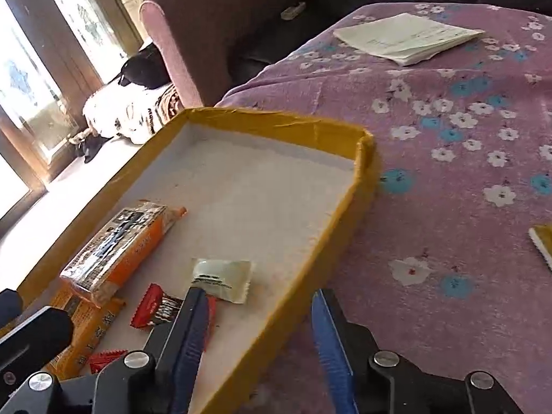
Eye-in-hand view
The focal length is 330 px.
If the gripper is at the image centre, which way, left or right, must it move in the image to get away from the orange cracker pack?
(a) left (b) right
(b)
In a pixel editor, which arrow, left or right, would you hold to drag a marker placed on the orange cracker pack over to the white sachet at x=219, y=271?
(a) left (b) right
(b)
